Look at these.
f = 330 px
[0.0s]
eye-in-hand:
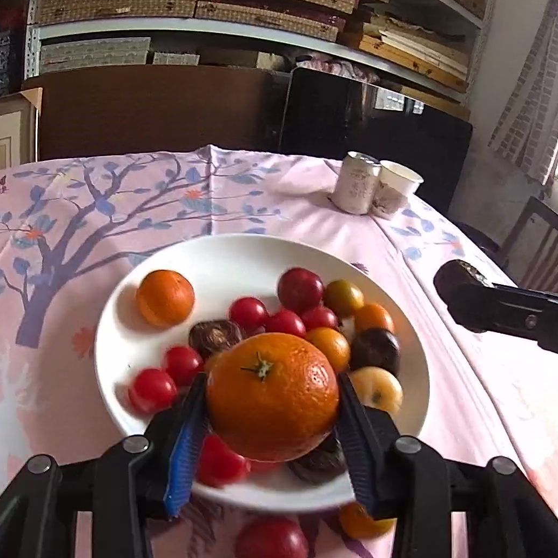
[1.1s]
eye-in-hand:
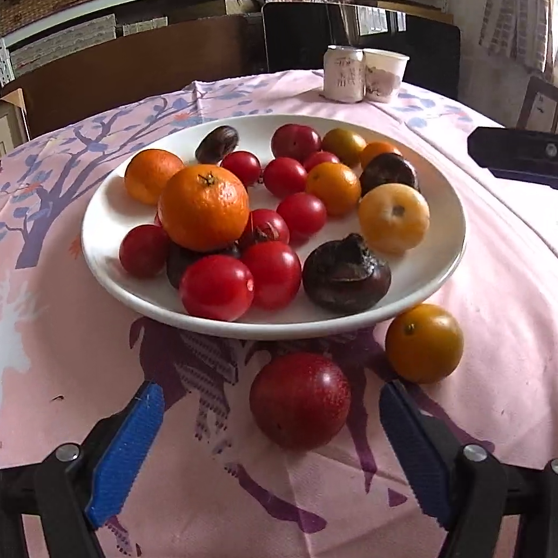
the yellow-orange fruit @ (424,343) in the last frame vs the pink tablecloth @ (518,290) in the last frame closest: The yellow-orange fruit
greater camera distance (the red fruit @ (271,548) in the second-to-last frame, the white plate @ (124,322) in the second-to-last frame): The white plate
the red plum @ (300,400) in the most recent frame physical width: 38 mm
